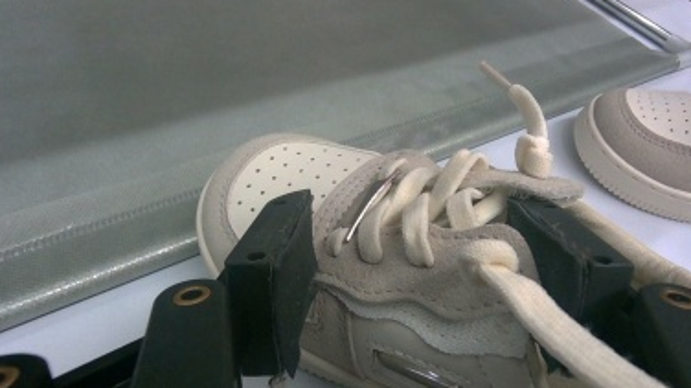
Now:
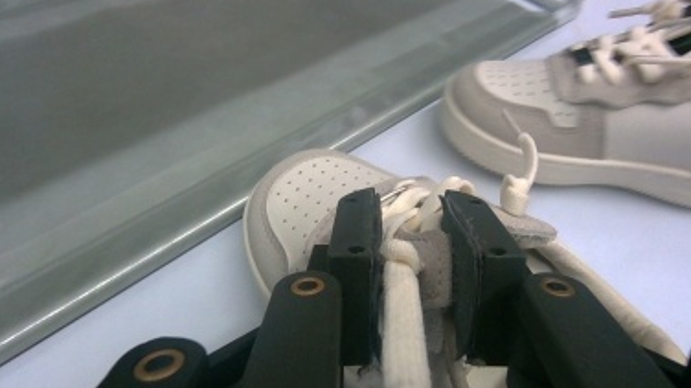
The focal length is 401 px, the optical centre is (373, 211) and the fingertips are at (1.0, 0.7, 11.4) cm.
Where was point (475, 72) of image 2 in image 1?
[624, 100]
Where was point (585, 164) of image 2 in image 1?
out of view
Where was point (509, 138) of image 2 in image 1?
[655, 174]
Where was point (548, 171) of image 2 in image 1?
[686, 209]
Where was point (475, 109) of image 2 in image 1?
[623, 139]
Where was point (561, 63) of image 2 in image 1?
out of view
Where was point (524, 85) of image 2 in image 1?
[681, 122]
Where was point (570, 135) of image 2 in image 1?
out of view
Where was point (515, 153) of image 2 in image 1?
[657, 188]
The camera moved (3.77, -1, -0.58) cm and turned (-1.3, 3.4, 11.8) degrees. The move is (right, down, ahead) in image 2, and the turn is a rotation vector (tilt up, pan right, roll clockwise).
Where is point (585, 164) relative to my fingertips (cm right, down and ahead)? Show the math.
In image 1: out of view, so can't triangulate
Depth ≈ 18.3 cm
Right of the camera = (x - centre x) · depth / focal length = (585 - 373) · 18.3 / 401 = 9.7 cm
Down from the camera = (y - centre y) · depth / focal length = (164 - 211) · 18.3 / 401 = -2.1 cm
From the fingertips = (right, down, depth) - fingertips = (9.7, -2.1, 18.3) - (1.0, 0.7, 11.4) = (8.7, -2.8, 6.9) cm
If I closed now, would that point be between the fingertips? no
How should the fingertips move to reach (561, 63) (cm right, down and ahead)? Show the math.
In image 1: out of view, so can't triangulate
Depth ≈ 18.7 cm
Right of the camera ≈ 8.9 cm
Down from the camera ≈ -7.0 cm
From the fingertips = (right, down, depth) - fingertips = (8.9, -7.0, 18.7) - (1.0, 0.7, 11.4) = (7.9, -7.7, 7.3) cm
If I closed now, would that point be between the fingertips? no
